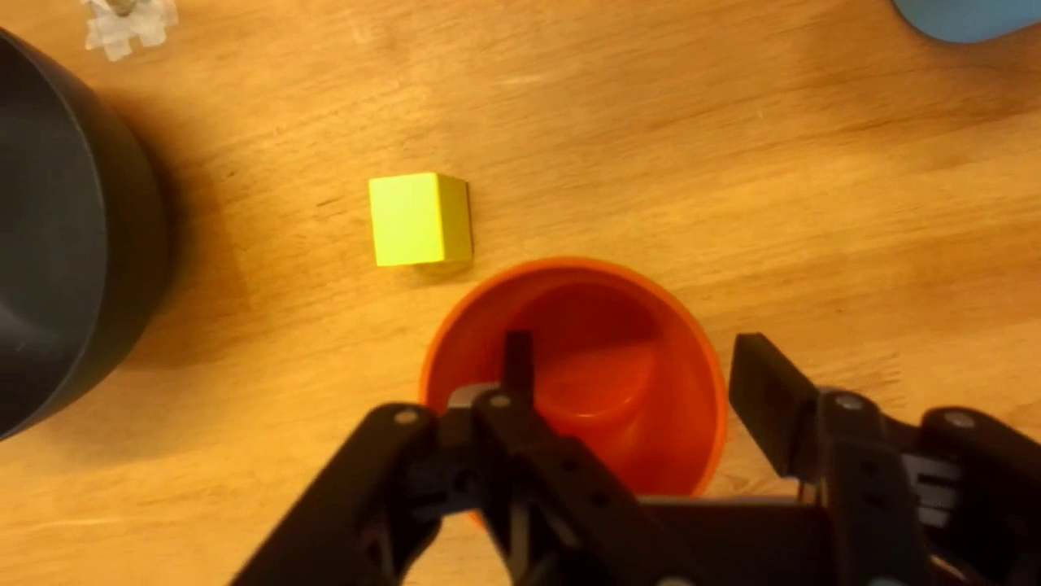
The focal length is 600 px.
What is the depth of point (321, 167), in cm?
26.5
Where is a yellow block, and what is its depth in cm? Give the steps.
Pixel: (408, 219)
Edges: (372, 226), (469, 218)
Span in the image = √((469 - 372)² + (226 - 218)²) = 97 px
Physical span ≈ 4.0 cm
Distance from the camera = focal length × physical span / span in the image = 600 × 4.0 / 97 = 24.7 cm
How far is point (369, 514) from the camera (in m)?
0.09
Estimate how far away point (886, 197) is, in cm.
23.3
